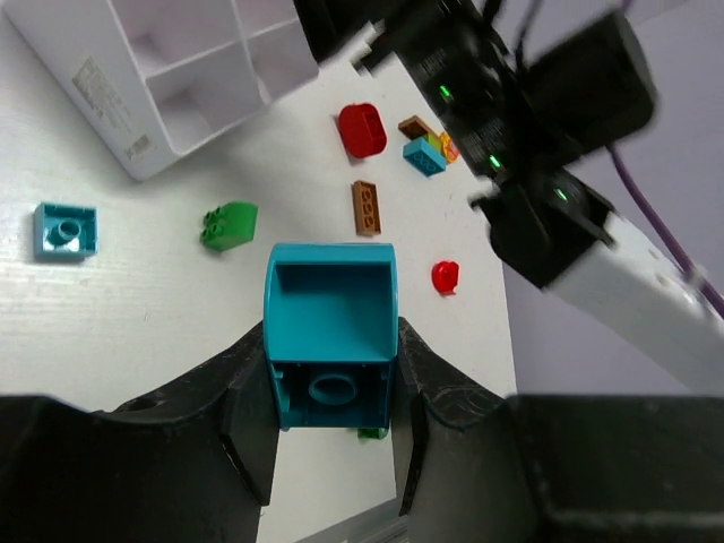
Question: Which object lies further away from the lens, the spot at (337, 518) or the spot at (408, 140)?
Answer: spot at (408, 140)

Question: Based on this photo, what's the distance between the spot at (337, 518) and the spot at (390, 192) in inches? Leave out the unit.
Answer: 15.4

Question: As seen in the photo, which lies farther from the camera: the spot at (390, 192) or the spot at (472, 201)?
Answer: spot at (390, 192)

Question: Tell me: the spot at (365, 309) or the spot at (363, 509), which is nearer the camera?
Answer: spot at (365, 309)

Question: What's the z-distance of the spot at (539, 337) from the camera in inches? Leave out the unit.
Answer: 32.4

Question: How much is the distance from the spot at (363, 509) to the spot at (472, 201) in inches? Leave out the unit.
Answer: 13.7

